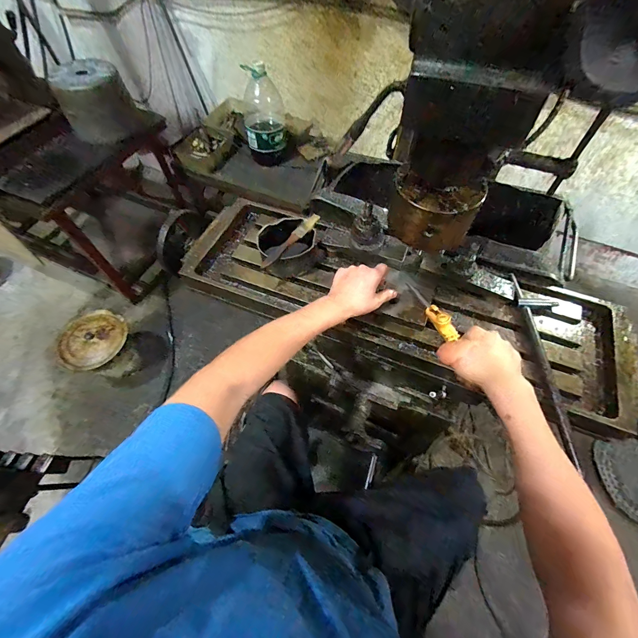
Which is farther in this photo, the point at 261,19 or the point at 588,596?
the point at 261,19

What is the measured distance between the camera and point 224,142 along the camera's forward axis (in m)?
1.542

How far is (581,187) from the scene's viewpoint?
1.404 metres

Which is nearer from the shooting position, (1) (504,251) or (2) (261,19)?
(1) (504,251)

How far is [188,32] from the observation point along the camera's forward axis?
63.84 inches

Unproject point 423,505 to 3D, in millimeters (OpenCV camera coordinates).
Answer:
(184, 328, 561)

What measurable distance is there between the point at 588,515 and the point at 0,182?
1795 millimetres

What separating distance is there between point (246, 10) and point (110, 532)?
6.409 ft

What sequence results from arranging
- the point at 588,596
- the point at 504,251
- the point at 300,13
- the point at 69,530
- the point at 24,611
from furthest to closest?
the point at 300,13, the point at 504,251, the point at 588,596, the point at 69,530, the point at 24,611

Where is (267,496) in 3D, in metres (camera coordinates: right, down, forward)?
(-0.099, 0.346, 0.620)

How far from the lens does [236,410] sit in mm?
360

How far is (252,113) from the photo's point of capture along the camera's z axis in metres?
1.391

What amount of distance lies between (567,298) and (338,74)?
1450 mm

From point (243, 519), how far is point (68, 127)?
1.551 meters

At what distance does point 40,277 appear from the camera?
1.683 meters

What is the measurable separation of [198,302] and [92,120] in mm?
798

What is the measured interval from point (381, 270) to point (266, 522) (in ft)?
1.449

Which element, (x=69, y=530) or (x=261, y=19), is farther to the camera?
(x=261, y=19)

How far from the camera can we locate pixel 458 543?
55.9 centimetres

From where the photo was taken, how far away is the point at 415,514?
21.77 inches

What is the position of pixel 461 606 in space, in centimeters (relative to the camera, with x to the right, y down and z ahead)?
(53.7, 108.4, 120.2)

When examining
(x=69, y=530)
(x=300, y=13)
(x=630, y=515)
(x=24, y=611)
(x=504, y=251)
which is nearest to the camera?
(x=24, y=611)

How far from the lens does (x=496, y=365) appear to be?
379 mm
